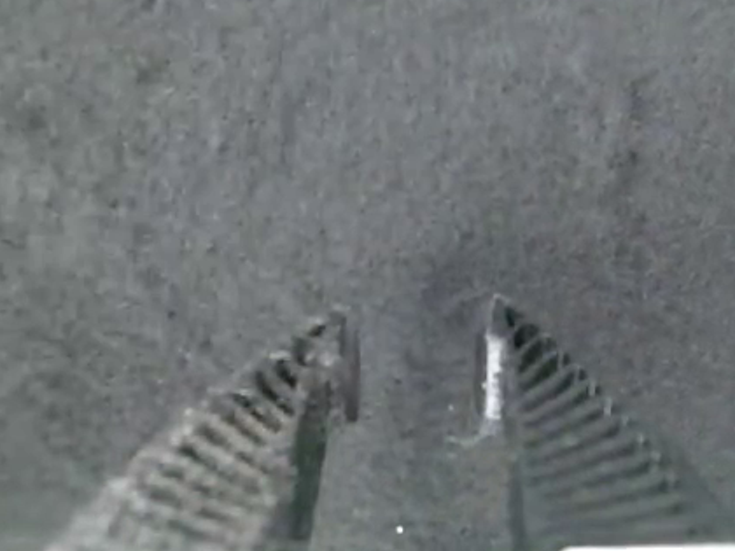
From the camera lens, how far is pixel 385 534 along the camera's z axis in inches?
5.80

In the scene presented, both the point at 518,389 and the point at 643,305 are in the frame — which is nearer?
the point at 518,389

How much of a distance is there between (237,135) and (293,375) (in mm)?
46

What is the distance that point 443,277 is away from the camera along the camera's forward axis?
0.452ft

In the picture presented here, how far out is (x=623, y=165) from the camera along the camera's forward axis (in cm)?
13.2

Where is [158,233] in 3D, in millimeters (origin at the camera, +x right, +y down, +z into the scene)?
(-36, -7, 140)

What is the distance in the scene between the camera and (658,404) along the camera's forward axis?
139mm

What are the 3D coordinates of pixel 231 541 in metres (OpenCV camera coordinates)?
(-0.014, 0.028, 0.087)

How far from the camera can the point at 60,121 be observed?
0.138 m

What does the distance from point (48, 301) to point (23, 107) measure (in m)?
0.034

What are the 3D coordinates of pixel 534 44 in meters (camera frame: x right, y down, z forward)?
(0.028, -0.038, 0.129)

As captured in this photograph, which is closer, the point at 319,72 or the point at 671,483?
the point at 671,483

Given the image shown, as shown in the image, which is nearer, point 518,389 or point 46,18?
point 518,389

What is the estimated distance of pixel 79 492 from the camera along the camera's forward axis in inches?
5.92

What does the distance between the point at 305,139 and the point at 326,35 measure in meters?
0.018

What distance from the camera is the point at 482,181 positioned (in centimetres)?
13.4

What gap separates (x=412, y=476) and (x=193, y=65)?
8.1 centimetres

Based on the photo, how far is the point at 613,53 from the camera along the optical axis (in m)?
0.128

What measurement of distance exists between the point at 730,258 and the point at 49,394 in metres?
0.122

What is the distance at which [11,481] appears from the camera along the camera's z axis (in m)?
0.151

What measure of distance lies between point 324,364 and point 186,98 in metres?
0.053
